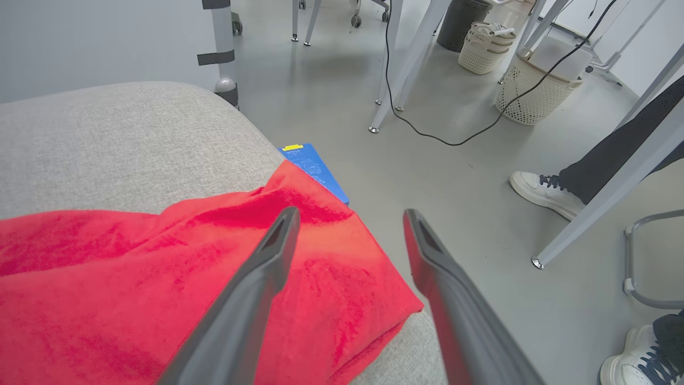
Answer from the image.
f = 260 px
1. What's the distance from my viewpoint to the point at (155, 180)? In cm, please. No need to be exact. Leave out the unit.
22
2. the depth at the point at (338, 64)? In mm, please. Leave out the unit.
1532
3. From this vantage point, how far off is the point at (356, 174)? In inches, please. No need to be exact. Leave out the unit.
40
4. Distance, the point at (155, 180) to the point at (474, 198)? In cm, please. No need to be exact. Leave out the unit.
109
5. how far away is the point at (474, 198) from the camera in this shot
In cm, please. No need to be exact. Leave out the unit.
106
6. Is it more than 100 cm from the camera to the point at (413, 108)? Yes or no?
Yes
